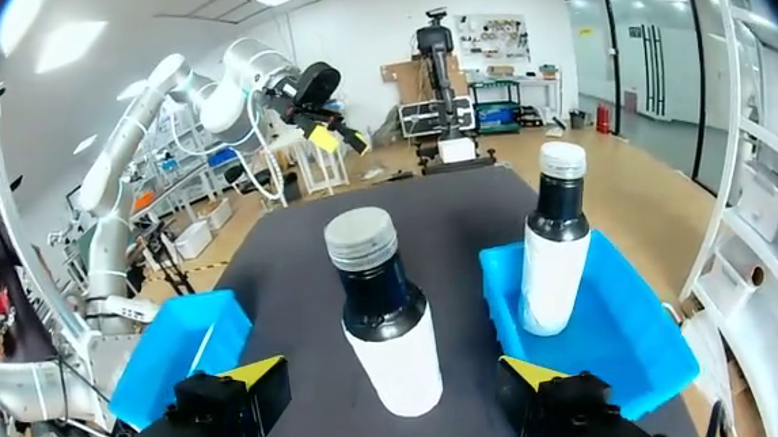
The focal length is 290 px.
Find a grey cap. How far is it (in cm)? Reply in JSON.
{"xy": [361, 235], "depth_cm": 15.0}
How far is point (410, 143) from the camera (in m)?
3.596
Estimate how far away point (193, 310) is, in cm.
36.5
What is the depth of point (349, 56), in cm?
321.2
